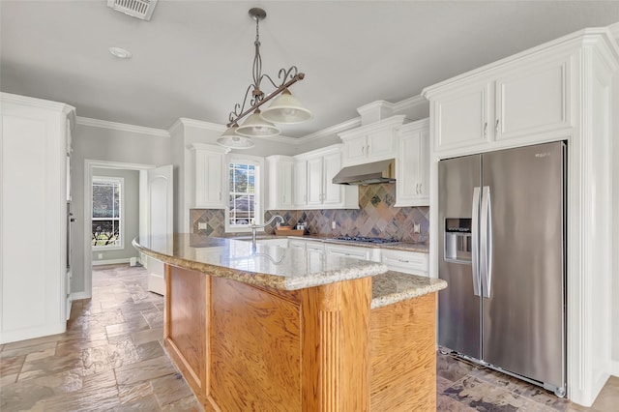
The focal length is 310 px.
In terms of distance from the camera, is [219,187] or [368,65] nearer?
[368,65]

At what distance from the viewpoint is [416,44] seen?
272 centimetres

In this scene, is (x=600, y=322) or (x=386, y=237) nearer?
(x=600, y=322)

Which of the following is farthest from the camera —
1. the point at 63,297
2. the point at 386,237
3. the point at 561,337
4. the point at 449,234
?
the point at 386,237

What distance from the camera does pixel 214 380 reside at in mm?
1860

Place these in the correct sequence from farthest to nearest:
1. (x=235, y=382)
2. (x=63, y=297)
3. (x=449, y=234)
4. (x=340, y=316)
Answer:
(x=63, y=297) → (x=449, y=234) → (x=235, y=382) → (x=340, y=316)

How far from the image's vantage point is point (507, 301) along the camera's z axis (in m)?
2.37

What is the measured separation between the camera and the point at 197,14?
233 cm

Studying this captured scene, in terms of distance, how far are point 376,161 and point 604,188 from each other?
2200 millimetres

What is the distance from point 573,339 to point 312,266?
211 cm

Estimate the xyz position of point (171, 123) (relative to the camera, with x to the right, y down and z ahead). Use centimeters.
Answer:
(-222, -133, 506)

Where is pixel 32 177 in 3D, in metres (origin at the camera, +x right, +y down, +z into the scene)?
(-2.85, -0.29, 3.23)

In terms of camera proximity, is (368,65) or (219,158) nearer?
(368,65)

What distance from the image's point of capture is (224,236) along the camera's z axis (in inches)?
207

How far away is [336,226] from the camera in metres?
5.25

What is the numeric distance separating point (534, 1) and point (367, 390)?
2679mm

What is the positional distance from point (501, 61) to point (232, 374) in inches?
112

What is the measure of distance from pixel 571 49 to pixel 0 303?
5.29 meters

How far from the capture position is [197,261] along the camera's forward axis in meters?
1.34

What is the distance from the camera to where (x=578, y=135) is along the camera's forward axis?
2.08 meters

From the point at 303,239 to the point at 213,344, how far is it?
3.09m

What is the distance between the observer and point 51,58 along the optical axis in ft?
9.80

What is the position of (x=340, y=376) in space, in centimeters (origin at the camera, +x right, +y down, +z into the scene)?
(10, 55, 102)
